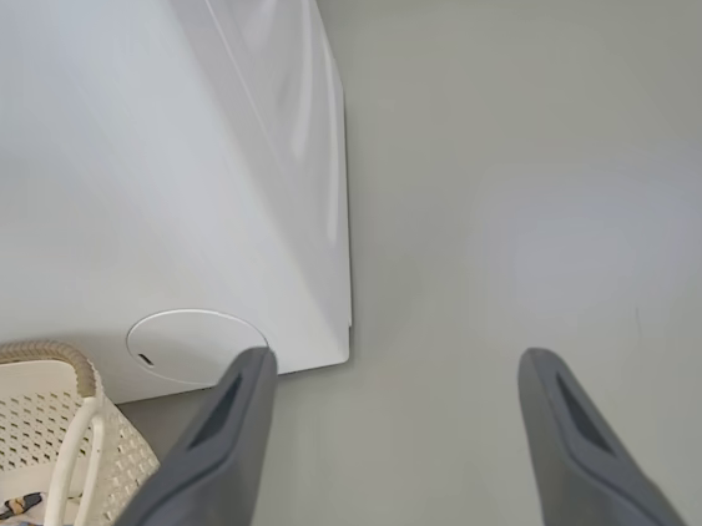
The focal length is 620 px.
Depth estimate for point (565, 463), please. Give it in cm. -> 7.4
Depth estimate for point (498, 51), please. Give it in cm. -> 78.0
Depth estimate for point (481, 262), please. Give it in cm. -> 57.2
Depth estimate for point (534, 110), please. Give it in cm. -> 68.6
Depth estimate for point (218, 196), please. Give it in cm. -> 37.5
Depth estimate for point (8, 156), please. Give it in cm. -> 34.3
